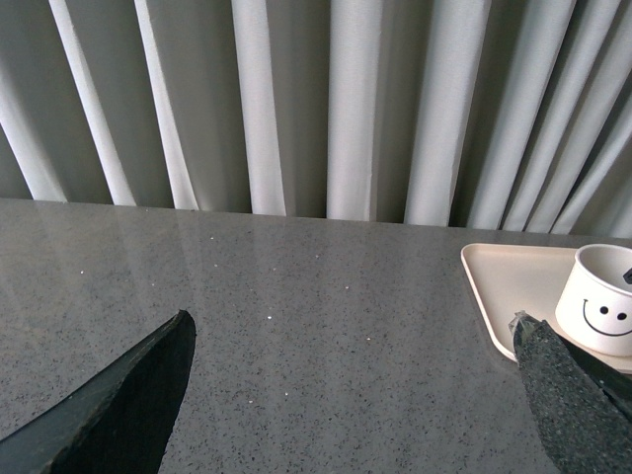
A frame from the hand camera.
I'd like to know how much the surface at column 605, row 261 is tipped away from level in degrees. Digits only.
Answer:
51
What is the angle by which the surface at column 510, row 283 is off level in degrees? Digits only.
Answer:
1
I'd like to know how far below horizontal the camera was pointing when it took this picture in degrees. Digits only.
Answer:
30
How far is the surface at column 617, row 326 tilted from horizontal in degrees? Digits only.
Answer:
84
